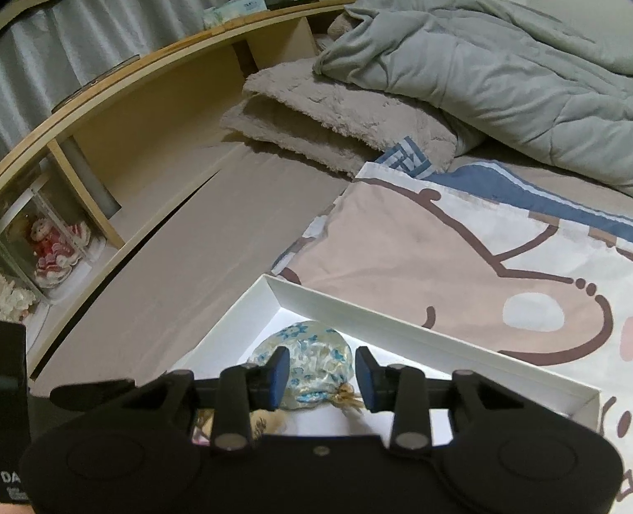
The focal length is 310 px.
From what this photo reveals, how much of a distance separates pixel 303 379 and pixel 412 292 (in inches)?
5.65

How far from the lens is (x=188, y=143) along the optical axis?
0.771 m

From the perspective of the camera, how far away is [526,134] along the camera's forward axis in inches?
14.49

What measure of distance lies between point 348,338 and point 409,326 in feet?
0.238

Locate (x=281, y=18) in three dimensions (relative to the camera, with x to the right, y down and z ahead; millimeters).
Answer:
(-93, -610, 614)

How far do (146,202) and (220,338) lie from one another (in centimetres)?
48.1

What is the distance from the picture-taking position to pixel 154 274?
1.479ft

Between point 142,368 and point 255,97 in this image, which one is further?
point 255,97

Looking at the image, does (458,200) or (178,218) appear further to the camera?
(178,218)

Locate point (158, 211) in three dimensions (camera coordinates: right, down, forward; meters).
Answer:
(-0.309, -0.092, 0.545)

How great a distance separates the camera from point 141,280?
1.478 ft

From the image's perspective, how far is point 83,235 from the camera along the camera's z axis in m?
0.502

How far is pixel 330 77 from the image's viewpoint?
46.7 centimetres

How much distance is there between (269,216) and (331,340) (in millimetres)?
279

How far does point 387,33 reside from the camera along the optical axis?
1.225ft

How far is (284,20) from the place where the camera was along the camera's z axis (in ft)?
2.057

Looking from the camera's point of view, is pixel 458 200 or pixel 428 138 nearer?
pixel 458 200
